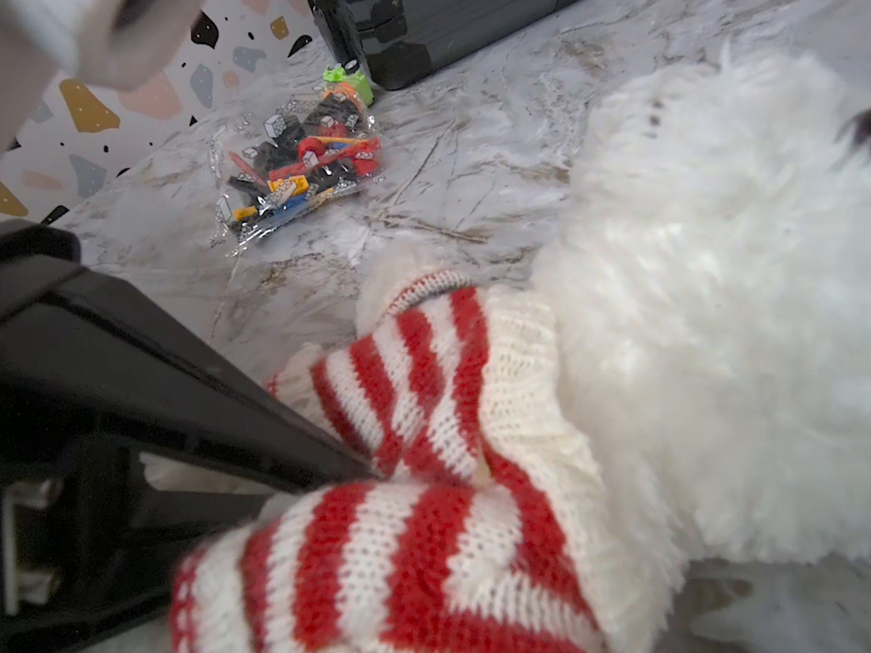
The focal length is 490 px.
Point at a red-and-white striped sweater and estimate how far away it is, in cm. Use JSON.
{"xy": [413, 586], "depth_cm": 7.7}
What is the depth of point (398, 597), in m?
0.077
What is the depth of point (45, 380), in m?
0.076
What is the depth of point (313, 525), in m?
0.085
